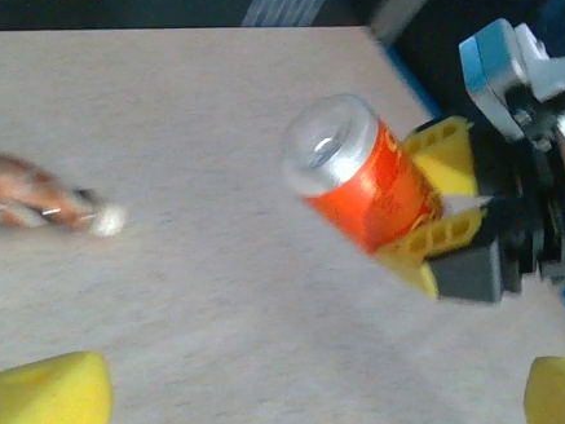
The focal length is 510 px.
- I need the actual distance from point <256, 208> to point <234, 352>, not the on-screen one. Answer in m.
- My estimate is 0.163 m.
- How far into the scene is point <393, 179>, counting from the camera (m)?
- 0.250 m.
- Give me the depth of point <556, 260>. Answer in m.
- The camera is 0.236 m from point <556, 260>.
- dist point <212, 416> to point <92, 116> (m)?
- That's roughly 0.319 m.
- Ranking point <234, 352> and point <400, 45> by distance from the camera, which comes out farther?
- Looks like point <400, 45>.
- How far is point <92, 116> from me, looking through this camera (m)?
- Looks like 0.527 m.
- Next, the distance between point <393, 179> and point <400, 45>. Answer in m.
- About 0.704 m.
